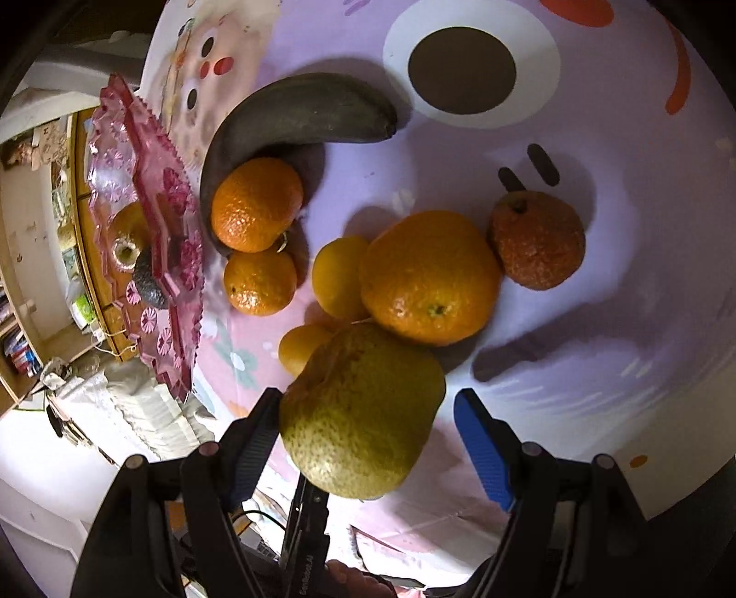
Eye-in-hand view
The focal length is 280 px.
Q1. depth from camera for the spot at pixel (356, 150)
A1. 103 mm

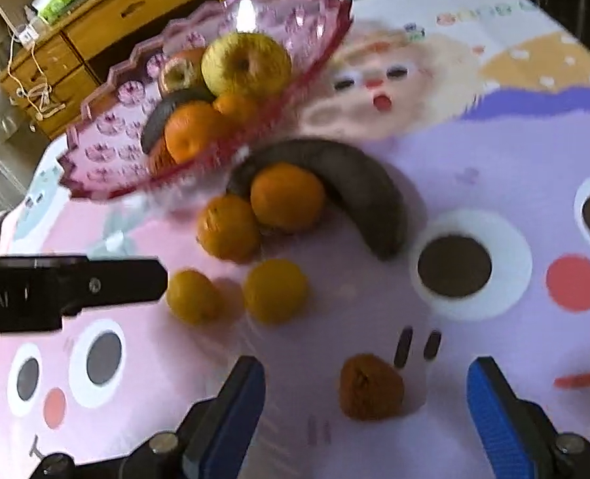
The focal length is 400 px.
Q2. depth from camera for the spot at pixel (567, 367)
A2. 151 mm

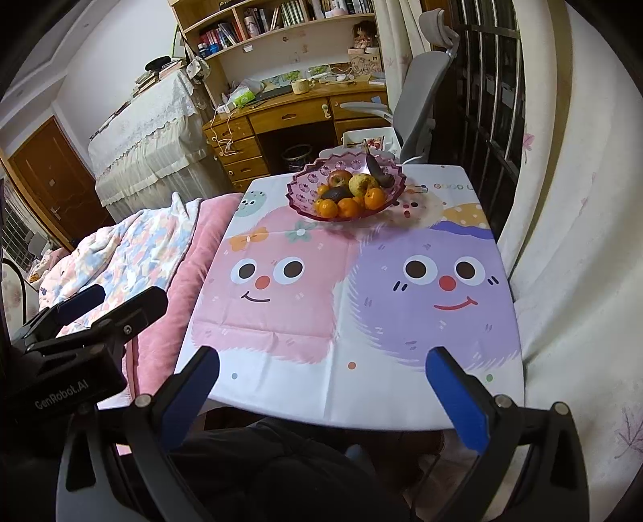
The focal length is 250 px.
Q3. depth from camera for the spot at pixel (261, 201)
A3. 679 mm

